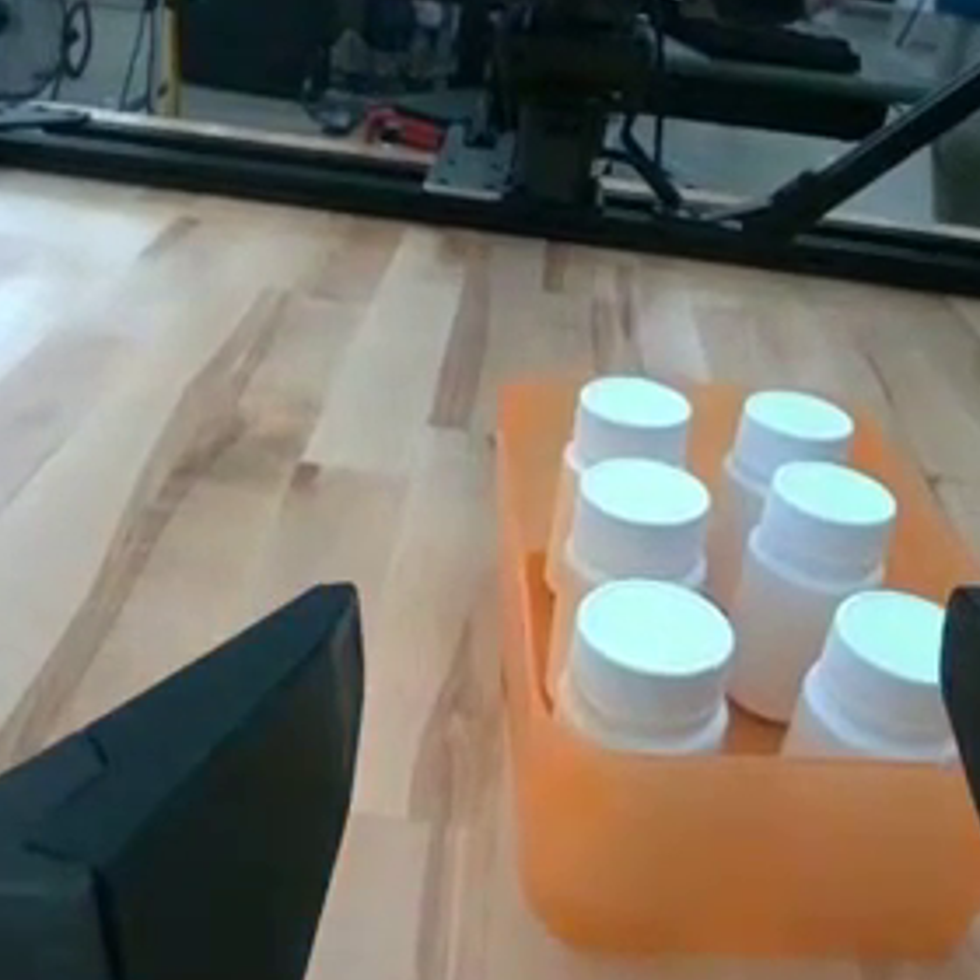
Prompt: Which side of the bottle at pixel column 831, row 509 do I nudge, left or right, so it ends up closer to the middle of the image?
Response: right

Prompt: A crop window is centered on the bottle at pixel column 831, row 509. To re-center it on the round cap at pixel column 652, row 652, which way should it slide, left or right?
Response: left

Prompt: Which half of the picture (left or right) would you mask so that the part of the orange basket at pixel column 743, row 852 stays visible?
Response: left

